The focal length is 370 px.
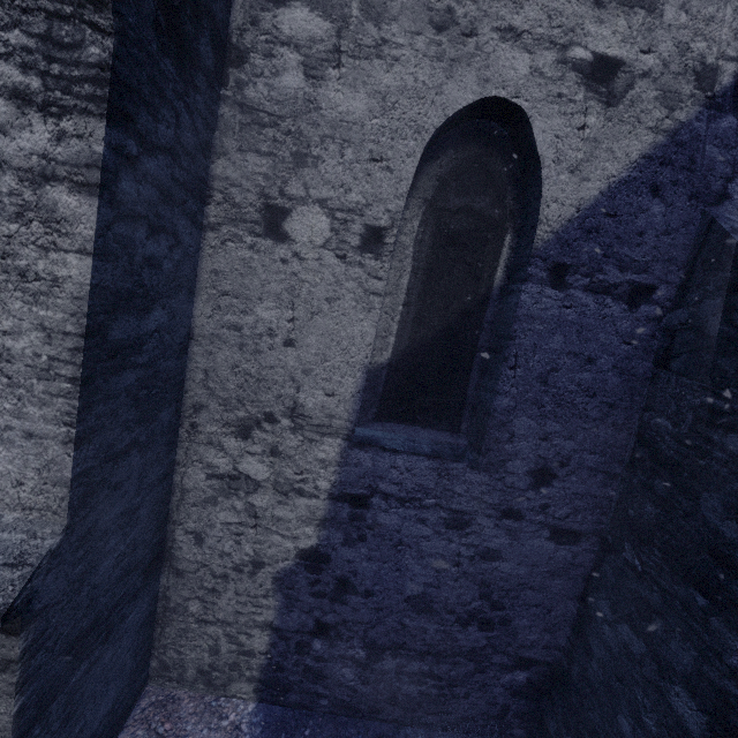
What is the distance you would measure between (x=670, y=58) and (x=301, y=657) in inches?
220

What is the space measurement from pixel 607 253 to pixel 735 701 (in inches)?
110

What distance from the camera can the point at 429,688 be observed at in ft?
11.3

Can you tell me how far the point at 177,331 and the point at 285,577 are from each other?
227 centimetres

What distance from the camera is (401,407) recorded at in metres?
3.35

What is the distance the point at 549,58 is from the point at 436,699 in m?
5.38

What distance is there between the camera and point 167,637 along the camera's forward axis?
3326mm

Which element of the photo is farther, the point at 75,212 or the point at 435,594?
the point at 435,594

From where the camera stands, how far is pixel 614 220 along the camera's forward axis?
2752 mm

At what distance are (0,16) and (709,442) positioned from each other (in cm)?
436

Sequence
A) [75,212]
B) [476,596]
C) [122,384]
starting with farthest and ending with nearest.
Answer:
1. [476,596]
2. [122,384]
3. [75,212]

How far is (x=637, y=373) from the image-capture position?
9.68 ft

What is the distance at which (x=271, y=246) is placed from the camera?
276 cm

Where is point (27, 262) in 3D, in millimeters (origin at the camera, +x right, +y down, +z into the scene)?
(-1596, -498, 1723)

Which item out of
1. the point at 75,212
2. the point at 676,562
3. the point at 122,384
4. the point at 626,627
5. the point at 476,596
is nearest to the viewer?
the point at 75,212

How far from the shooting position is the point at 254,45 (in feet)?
8.32

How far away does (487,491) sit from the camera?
10.2 ft

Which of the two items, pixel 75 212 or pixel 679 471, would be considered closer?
pixel 75 212

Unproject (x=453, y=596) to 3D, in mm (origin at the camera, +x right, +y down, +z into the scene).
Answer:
(754, 2026, 3283)

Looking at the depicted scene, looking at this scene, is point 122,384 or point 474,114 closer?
point 122,384

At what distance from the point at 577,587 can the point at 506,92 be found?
404 cm

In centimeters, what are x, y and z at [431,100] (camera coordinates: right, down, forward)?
(44, -189, 260)

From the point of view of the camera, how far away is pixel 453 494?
123 inches
